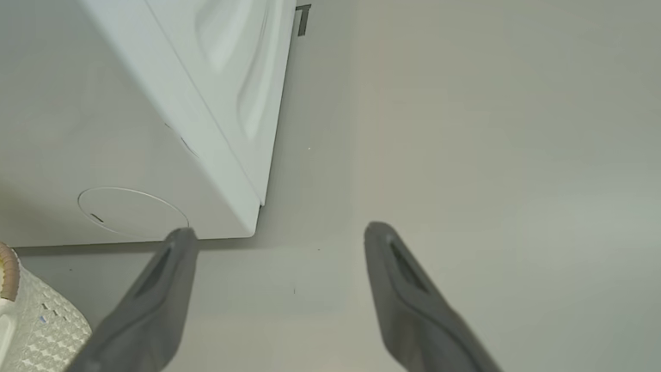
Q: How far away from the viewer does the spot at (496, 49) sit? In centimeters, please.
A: It's roughly 56.5 centimeters from the lens.
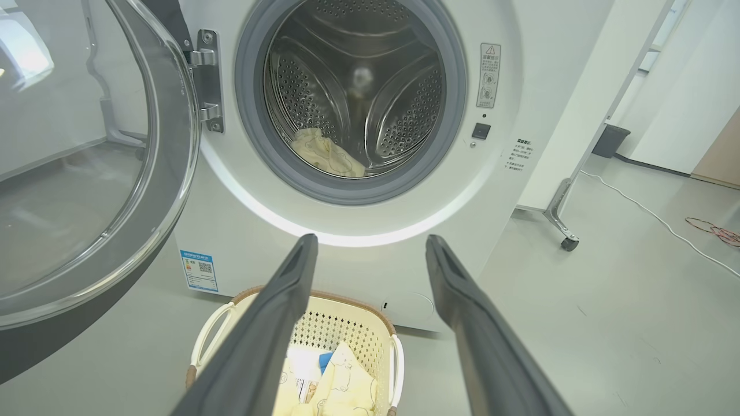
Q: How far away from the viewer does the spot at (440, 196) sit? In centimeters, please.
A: It's roughly 49.0 centimeters from the lens.
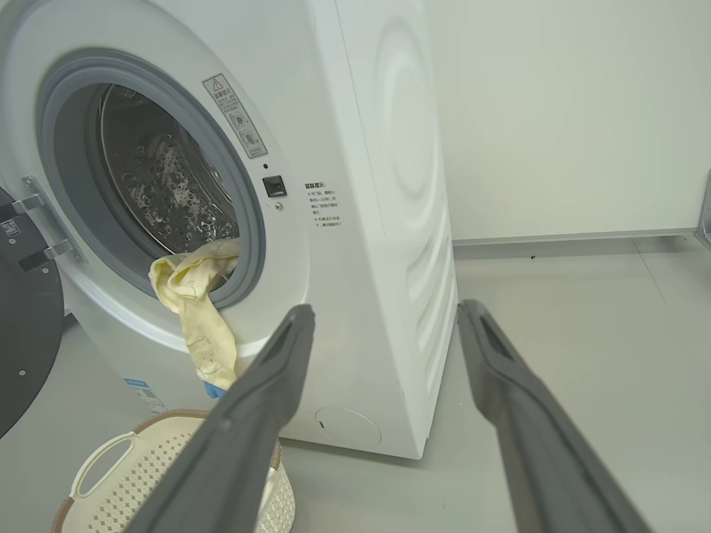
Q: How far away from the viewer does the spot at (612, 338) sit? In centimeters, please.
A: It's roughly 70.7 centimeters from the lens.
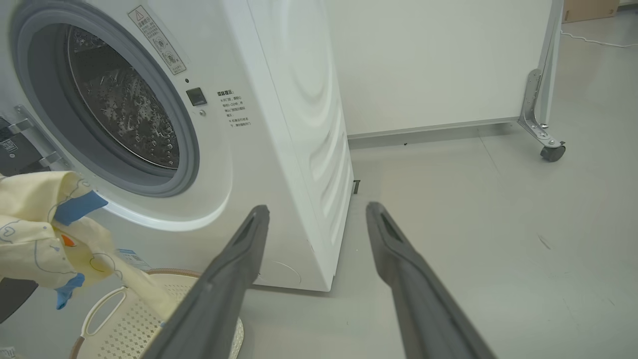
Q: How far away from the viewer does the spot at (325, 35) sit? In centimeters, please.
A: It's roughly 54.5 centimeters from the lens.
